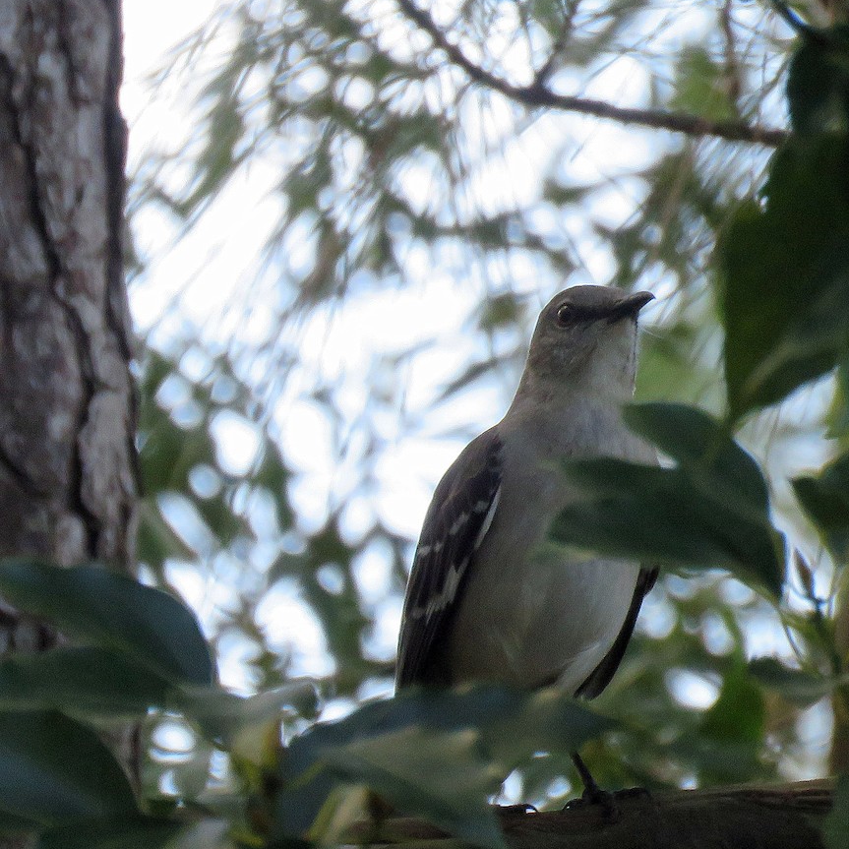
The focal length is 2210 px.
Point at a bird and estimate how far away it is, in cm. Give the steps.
Location: (515, 513)
Endpoints: (490, 683), (596, 285)
Span in pixels = √((596 − 490)² + (683 − 285)²) = 412 px
Real span ≈ 12.5 cm
Distance from the camera = focal length × real span / span in pixels = 2210 × 12.5 / 412 = 67.1 cm
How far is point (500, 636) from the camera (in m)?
0.66
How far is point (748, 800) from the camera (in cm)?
46.4
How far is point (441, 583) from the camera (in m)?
0.67
